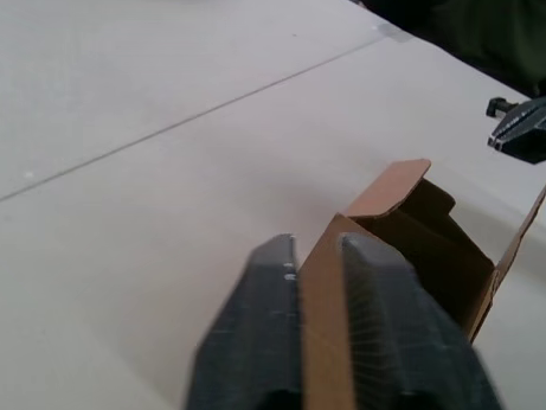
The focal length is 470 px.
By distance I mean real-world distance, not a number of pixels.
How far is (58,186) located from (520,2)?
85.5 centimetres

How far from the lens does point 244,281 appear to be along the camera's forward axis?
0.08 meters

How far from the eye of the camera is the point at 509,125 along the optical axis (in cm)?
23.3

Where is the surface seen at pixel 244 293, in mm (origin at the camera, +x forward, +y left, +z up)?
(74, 5, -14)

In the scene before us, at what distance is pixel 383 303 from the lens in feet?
0.23

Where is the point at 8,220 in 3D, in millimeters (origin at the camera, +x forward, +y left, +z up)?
(254, 145, -9)

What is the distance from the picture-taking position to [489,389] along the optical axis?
62 mm

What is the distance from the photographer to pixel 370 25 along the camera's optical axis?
70.7 centimetres

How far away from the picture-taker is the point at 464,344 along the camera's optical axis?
6.6cm

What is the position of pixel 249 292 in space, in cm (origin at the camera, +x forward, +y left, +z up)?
(7.4, 0.4, -1.4)

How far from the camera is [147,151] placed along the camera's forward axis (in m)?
0.32

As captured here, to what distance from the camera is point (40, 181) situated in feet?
0.91

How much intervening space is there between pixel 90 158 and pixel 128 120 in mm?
49

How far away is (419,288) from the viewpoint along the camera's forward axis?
7.3 centimetres
